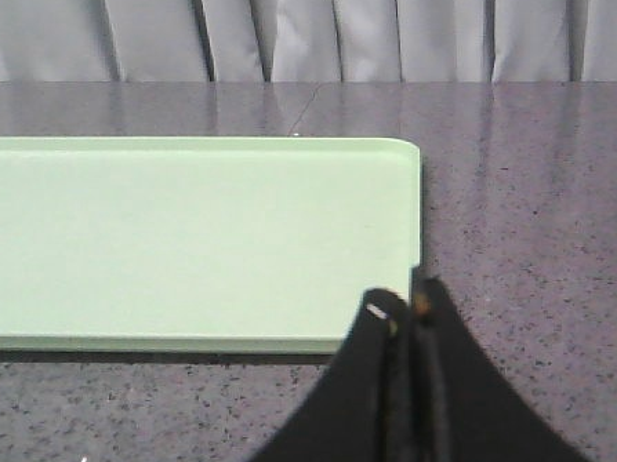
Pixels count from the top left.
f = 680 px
<question>Does the tray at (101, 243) appear on the left or right relative to the tool tip?</question>
<answer>Left.</answer>
<question>Tell me how much farther the gripper must advance to line up with the tray. Give it in cm.</question>
<answer>Around 23.9 cm.</answer>
